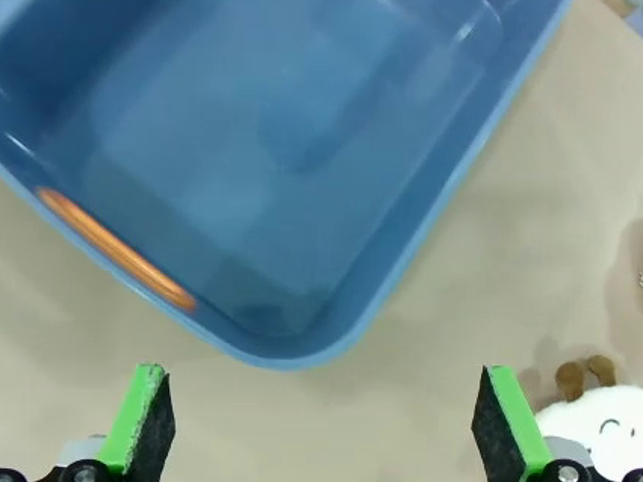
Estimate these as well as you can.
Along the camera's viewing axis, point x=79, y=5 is 242 mm out.
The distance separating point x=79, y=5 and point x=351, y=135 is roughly 168 mm.
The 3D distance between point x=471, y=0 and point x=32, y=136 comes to 289 mm.
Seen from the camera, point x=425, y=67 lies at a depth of 325 mm.
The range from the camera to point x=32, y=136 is 278 mm.
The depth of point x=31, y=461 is 266 mm.
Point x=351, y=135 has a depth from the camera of 312 mm.
